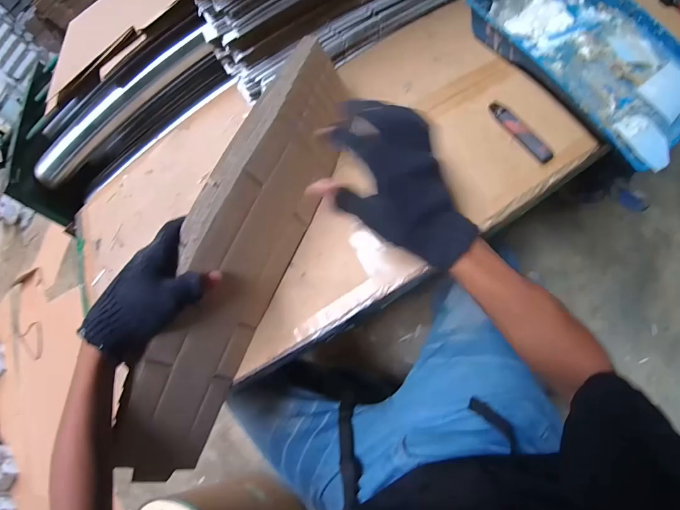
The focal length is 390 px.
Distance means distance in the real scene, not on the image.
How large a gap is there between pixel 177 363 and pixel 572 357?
1.335 ft

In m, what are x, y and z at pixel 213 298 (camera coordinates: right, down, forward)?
(-0.133, 0.046, 0.388)

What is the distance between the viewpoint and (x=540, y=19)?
0.481m

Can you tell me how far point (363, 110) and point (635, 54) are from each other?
1.448ft

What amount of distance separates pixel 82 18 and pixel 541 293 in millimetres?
1100

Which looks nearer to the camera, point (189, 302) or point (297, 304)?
point (189, 302)

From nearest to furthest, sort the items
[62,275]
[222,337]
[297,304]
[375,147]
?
[375,147]
[222,337]
[297,304]
[62,275]

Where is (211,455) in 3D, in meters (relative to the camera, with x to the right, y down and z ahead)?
(-0.468, 0.727, 1.209)

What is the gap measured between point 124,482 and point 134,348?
4.840 feet

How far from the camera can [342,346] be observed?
1246mm

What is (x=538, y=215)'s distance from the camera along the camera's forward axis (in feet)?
3.886

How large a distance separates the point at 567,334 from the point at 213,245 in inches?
14.42

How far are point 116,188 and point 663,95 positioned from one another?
0.946 metres

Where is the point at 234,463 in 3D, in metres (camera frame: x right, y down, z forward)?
(-0.415, 0.809, 1.304)

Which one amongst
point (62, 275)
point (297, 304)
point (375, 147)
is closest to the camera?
point (375, 147)

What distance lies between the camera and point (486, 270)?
0.354 meters

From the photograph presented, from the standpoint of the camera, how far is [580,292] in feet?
3.524

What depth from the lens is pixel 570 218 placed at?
3.818ft

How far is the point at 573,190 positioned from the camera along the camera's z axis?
1156mm

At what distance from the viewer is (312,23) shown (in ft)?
1.692

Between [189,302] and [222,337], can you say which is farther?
[222,337]

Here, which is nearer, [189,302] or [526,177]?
[189,302]

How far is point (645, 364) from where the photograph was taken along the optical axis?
905mm
